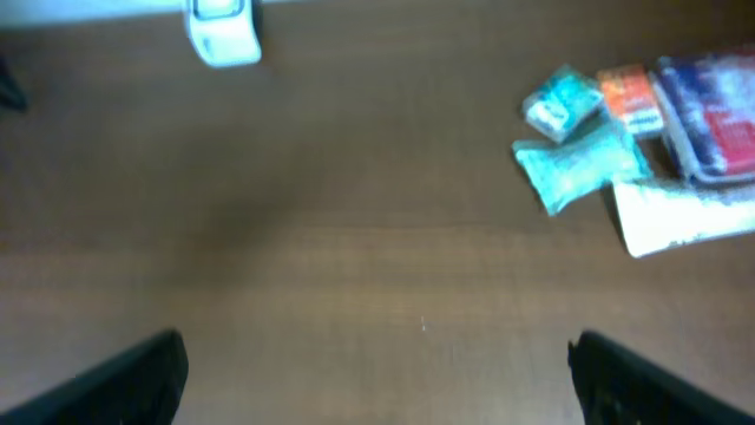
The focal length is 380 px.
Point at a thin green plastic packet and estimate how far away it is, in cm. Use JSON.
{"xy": [598, 158], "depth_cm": 40.7}
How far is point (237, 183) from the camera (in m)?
0.479
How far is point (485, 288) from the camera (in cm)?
39.4
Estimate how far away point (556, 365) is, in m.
0.357
